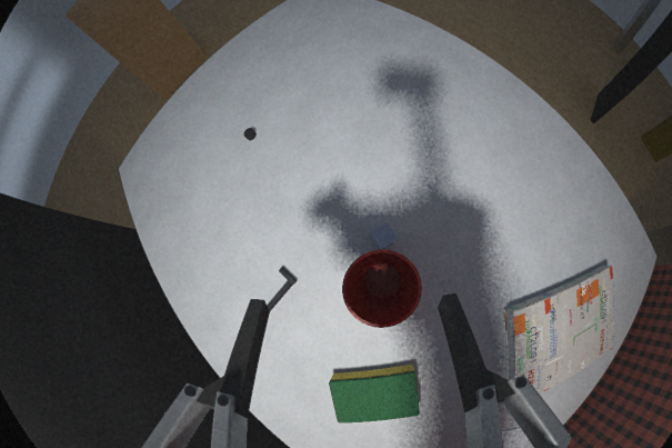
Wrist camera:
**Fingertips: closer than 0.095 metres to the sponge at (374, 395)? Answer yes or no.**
no

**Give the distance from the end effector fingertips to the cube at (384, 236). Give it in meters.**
0.184 metres

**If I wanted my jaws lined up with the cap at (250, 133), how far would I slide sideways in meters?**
0.158 metres to the left

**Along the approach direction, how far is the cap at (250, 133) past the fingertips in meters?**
0.304 metres

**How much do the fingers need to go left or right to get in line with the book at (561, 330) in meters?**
0.292 metres to the right

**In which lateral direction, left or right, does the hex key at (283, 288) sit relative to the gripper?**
left

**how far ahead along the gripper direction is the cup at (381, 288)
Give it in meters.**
0.127 metres

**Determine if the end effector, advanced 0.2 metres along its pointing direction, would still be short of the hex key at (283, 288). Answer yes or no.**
no

